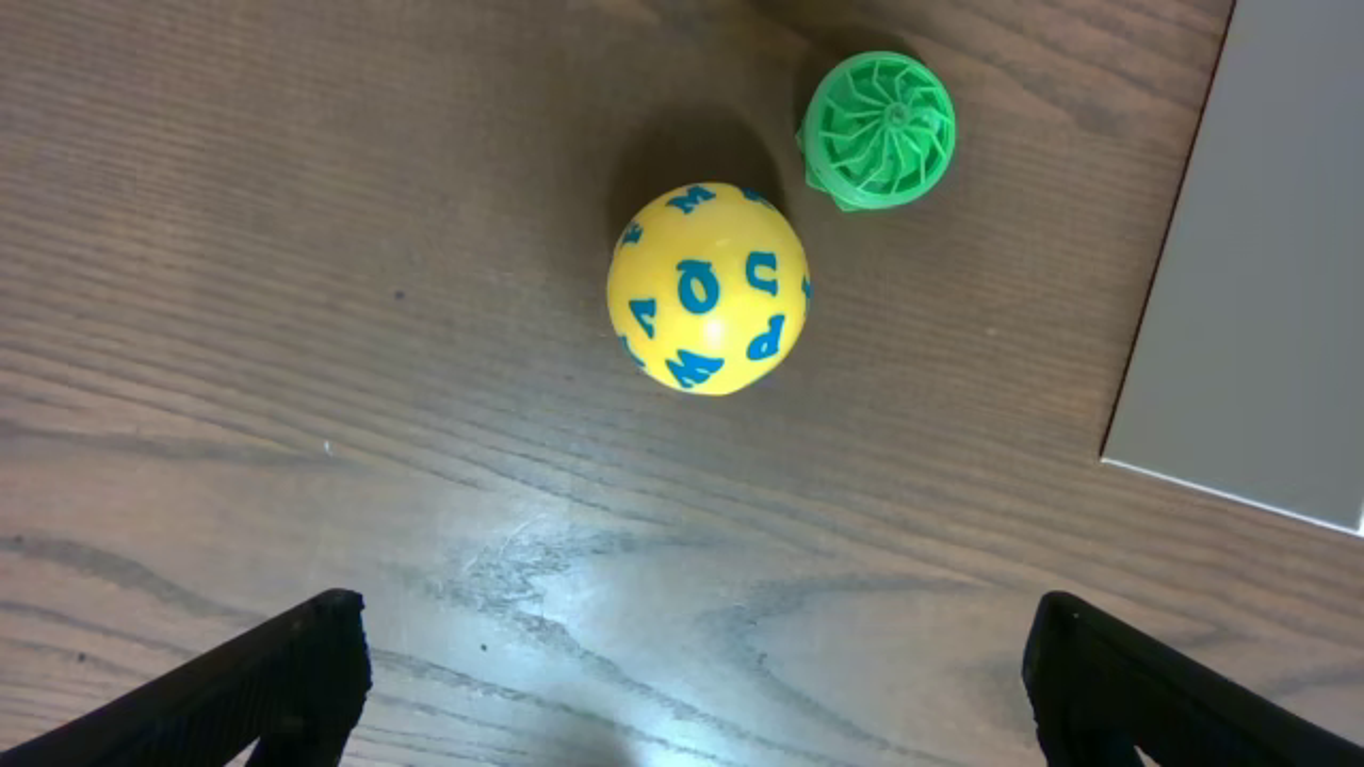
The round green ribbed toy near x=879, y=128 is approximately 5.2 centimetres in width.
